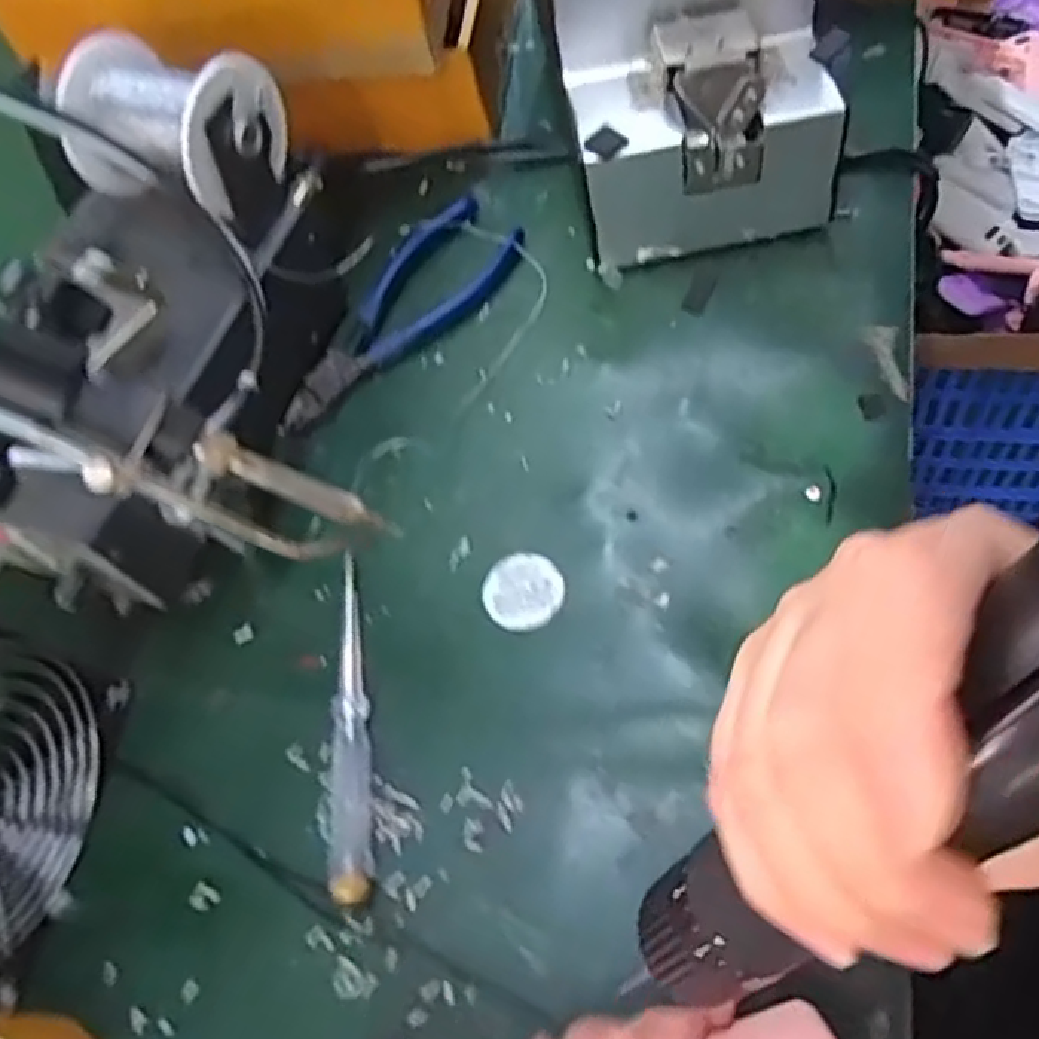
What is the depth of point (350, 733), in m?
0.366
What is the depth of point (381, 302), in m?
0.454
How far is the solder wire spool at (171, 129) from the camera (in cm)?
40.3
